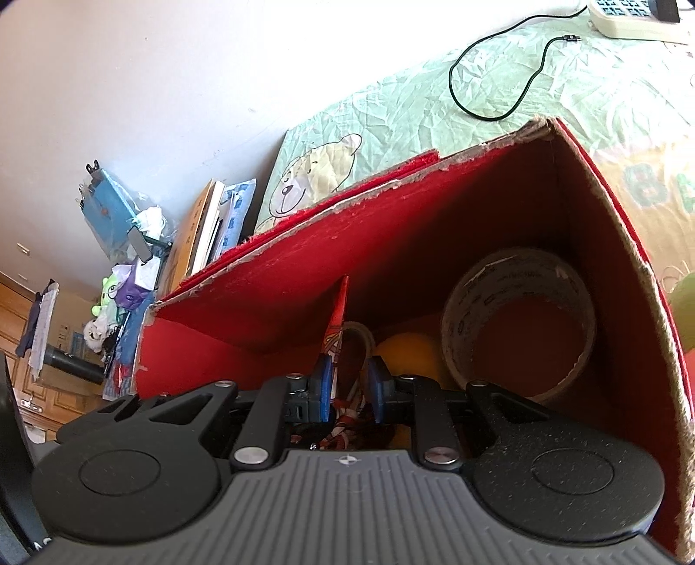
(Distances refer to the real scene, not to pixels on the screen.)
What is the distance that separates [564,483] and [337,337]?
135 mm

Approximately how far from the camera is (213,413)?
7.0 centimetres

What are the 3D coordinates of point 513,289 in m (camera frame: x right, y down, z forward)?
(0.105, 0.005, 0.189)

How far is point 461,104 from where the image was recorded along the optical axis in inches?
12.48

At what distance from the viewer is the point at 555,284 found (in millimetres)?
158

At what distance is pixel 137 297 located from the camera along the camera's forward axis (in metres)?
0.680

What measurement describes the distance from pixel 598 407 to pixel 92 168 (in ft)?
3.231

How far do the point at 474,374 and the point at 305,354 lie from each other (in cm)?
15.5

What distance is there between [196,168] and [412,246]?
2.150 feet

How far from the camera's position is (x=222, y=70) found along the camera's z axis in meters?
0.444

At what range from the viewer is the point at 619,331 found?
0.304 ft

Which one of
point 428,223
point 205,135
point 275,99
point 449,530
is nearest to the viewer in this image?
point 449,530

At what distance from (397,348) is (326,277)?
0.192 ft

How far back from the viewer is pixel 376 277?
0.192 meters

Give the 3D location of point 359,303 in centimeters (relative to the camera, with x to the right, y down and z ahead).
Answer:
(0.6, 1.5, 22.1)

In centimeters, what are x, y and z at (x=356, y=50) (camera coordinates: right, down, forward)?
(1.1, -36.4, 41.9)

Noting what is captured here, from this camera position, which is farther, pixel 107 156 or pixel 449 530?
pixel 107 156

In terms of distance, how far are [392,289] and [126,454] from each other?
177 millimetres

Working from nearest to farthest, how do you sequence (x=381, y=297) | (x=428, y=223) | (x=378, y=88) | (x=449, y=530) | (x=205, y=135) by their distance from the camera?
(x=449, y=530)
(x=428, y=223)
(x=381, y=297)
(x=378, y=88)
(x=205, y=135)

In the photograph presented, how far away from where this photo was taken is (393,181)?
0.426 ft

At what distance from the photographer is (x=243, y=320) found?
0.243m

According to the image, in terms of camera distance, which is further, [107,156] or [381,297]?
[107,156]
